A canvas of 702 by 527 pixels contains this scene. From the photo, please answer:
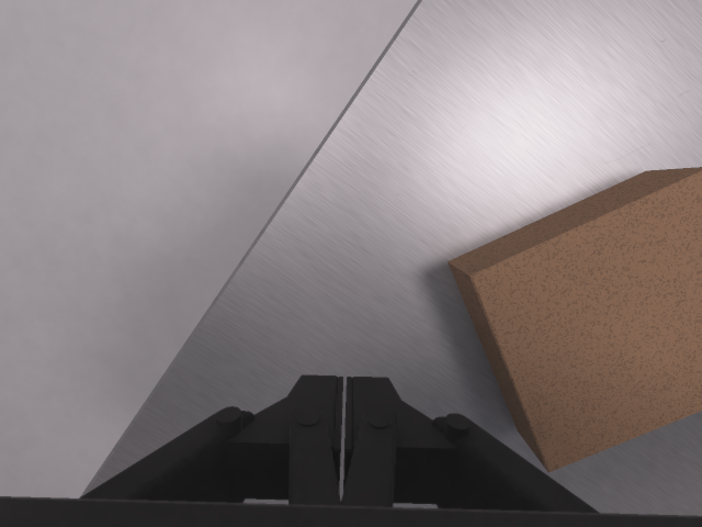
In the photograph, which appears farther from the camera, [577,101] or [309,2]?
[309,2]

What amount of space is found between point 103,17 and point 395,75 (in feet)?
2.921

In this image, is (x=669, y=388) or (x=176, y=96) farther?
(x=176, y=96)

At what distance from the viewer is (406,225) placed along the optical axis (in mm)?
177

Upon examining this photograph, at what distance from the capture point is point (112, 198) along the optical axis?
78.7 centimetres

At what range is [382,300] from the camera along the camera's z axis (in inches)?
7.30

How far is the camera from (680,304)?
0.511ft

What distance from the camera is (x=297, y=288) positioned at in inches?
7.18

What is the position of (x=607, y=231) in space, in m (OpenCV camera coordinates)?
(0.114, -0.014, 0.147)

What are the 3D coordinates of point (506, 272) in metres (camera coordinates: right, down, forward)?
(0.070, 0.004, 0.150)

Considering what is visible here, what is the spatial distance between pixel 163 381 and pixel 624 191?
264 mm

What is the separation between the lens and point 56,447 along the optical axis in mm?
924

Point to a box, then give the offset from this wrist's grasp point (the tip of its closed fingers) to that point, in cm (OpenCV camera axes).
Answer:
(595,315), offset (11.6, -1.0, 7.2)

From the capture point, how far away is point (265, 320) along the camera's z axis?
18.6 centimetres

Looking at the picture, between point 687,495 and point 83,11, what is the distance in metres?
1.159

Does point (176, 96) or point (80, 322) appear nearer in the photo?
point (176, 96)

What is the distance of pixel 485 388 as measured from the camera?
19.9 centimetres

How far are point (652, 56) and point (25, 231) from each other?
1.127 meters
